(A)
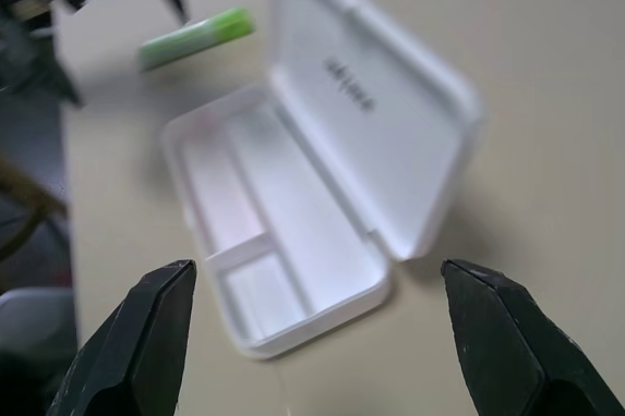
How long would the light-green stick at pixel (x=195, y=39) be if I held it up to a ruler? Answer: Approx. 11.3 cm.
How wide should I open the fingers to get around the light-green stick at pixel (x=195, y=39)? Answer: Approx. 2.5 cm.
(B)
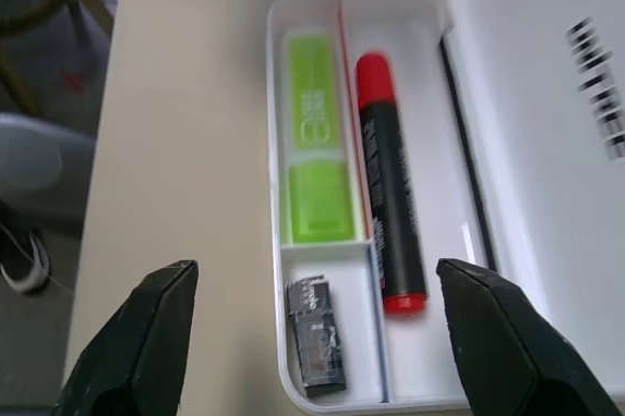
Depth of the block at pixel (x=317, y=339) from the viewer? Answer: Approx. 15.4 cm.
